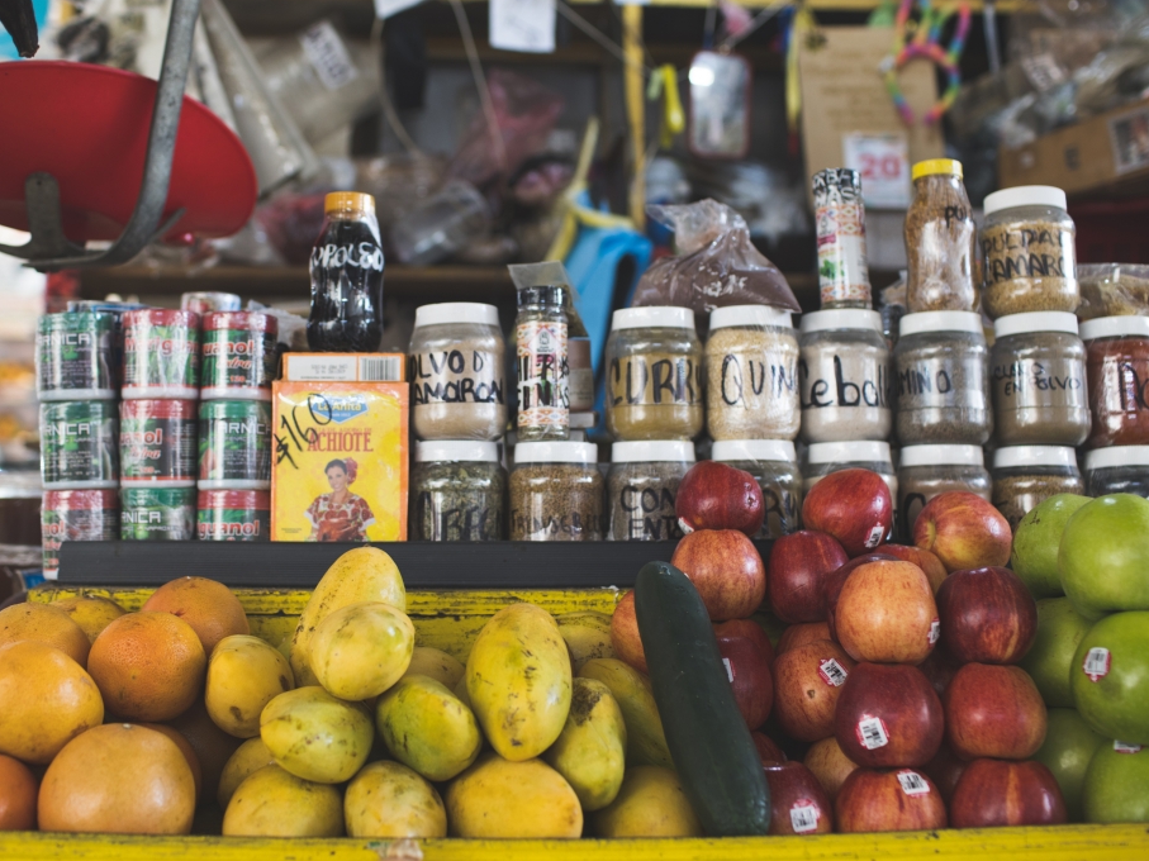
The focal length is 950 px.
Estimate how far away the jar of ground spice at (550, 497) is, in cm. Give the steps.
Edge pixels: (556, 440), (556, 541)
True size ≈ 14.3 cm
Size in the image = 541 − 440 = 101 px
Distance from the camera = focal length × true size / size in the image = 950 × 14.3 / 101 = 134.5 cm
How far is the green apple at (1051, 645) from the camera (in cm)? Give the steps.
Edge pixels: (1067, 599), (1046, 704)
True size ≈ 11.9 cm
Size in the image = √((1067 − 1046)² + (704 − 599)²) = 107 px
Distance from the camera = focal length × true size / size in the image = 950 × 11.9 / 107 = 105.7 cm
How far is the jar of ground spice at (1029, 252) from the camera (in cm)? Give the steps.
Edge pixels: (1029, 185), (1029, 311)
True size ≈ 19.0 cm
Size in the image = 311 − 185 = 126 px
Distance from the camera = focal length × true size / size in the image = 950 × 19.0 / 126 = 143.3 cm
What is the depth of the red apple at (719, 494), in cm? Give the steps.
Edge pixels: (675, 501), (763, 502)
True size ≈ 11.3 cm
Size in the image = √((763 − 675)² + (502 − 501)²) = 88 px
Distance from the camera = focal length × true size / size in the image = 950 × 11.3 / 88 = 122.0 cm
